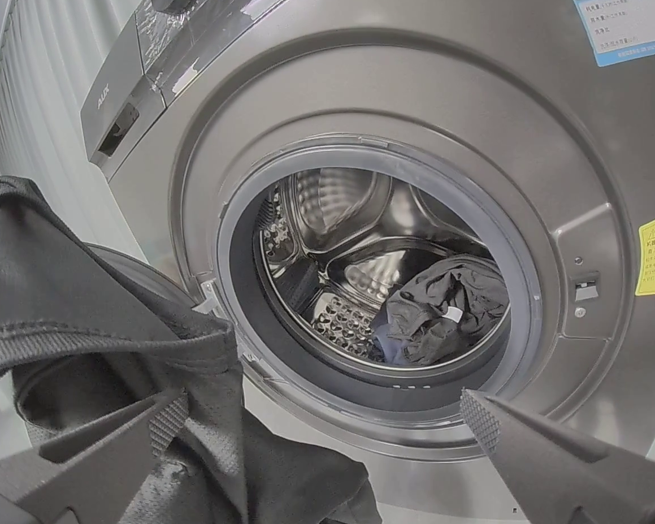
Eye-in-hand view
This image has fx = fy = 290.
Input: How much farther than the point at (216, 42) is the point at (347, 260) from the camera?
Output: Approx. 44.5 cm
Input: How much farther than the point at (546, 69) is the point at (322, 225) from the camera?
Output: Approx. 49.0 cm
Input: How far is it from the point at (502, 294) over to the point at (463, 272)?
Output: Approx. 6.3 cm
Input: Is the separation between the point at (502, 294) and the camera under 27 cm? (yes/no)
Output: No
Input: What's the z-distance of the point at (463, 272) from the camera?
Output: Approx. 39.7 cm
Input: What distance separates the point at (257, 337) from the camera?
Output: Approx. 36.0 cm
